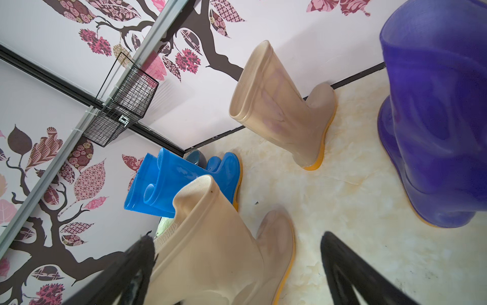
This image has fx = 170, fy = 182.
A person stands across from the camera looking straight at it. To that person, is the beige boot seen at (291, 121) on the left or right side of the purple rain boot seen at (432, 120)?
Answer:
right
Should someone who says the beige boot seen at (291, 121) appears right of the gripper in the wrist camera view be corrected?
Answer:
no
Using the usual image convention with the origin at the top-left corner, which has a greater row index: the beige boot seen at (291, 121) or the blue rain boot seen at (153, 192)?
Answer:
the blue rain boot
If the purple rain boot seen at (432, 120) and the blue rain boot seen at (153, 192) exchange spots in this image, where does the blue rain boot seen at (153, 192) sit relative to the purple rain boot seen at (432, 120), left or right?
Answer:
right
Judging sizes from this photo as if everything were the same distance away, would you underestimate or overestimate the size of the blue rain boot seen at (153, 192) relative to the purple rain boot seen at (432, 120)?
Answer:
underestimate
If paint floods the photo upward from the bottom, does the blue rain boot seen at (153, 192) stay clear of it longer than the purple rain boot seen at (432, 120)?
Answer:
no
